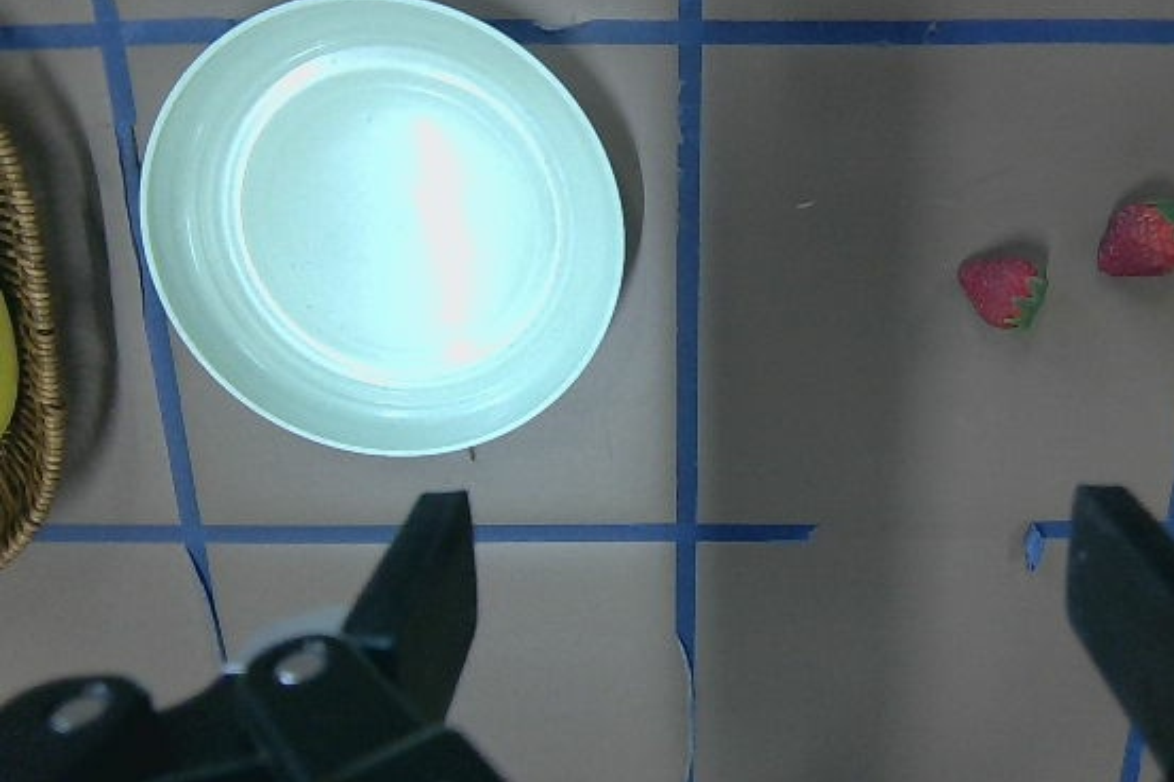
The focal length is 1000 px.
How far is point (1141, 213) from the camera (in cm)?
41.7
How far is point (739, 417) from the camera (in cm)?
46.5
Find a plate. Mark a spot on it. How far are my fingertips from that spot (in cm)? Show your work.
Where the fingertips would meet: pixel (769, 513), depth ≈ 15.9 cm
Plate: pixel (381, 224), depth ≈ 42.9 cm
Forward = object depth − fingertip depth = 42.9 − 15.9 = 27.0 cm
Right of the fingertips ≈ -14.7 cm
Down from the fingertips ≈ -5.9 cm
Total distance = √(forward² + right² + down²) = √(27.0² + (-14.7)² + (-5.9)²) = 31.3 cm
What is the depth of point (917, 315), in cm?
45.1
